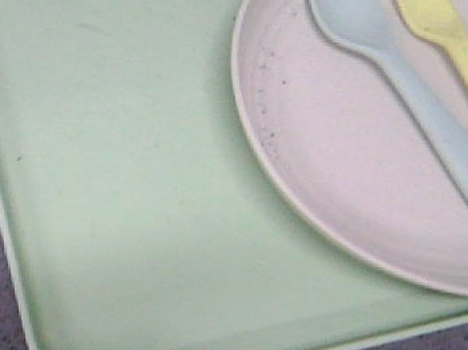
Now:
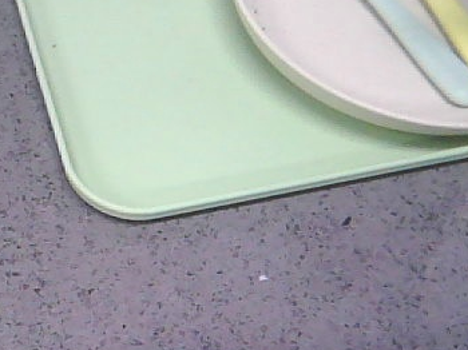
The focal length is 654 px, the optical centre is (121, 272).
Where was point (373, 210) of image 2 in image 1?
out of view
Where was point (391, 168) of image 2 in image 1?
[415, 323]
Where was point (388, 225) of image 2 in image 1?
out of view
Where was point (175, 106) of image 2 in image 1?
[164, 240]
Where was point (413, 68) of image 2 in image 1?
[448, 185]
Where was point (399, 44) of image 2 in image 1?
[432, 152]
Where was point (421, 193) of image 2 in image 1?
out of view
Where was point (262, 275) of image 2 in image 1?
out of view
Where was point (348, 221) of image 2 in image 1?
out of view
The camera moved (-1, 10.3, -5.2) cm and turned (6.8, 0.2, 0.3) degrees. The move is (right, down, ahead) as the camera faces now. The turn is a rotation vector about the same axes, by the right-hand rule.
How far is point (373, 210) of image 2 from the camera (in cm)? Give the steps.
Match in image 1: out of view, so can't triangulate
Depth by eye ≈ 31.2 cm
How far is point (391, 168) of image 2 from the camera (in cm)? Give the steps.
Match in image 1: (415, 323)
Lens distortion: small
Without the rotation = (415, 323) rotated by (-6.8, -0.2, -0.3) degrees = (418, 400)
Disparity in y = 400 − 168 = 232 px
Pixels from centre = 400 − 272 = 128 px
Depth = (focal length × move down − pixels from centre × move ahead) / disparity = (654 × 10.3 − 128 × (-5.2)) / 232 = (6736.2 − (-665.6)) / 232 = 7401.8 / 232 = 31.9 cm
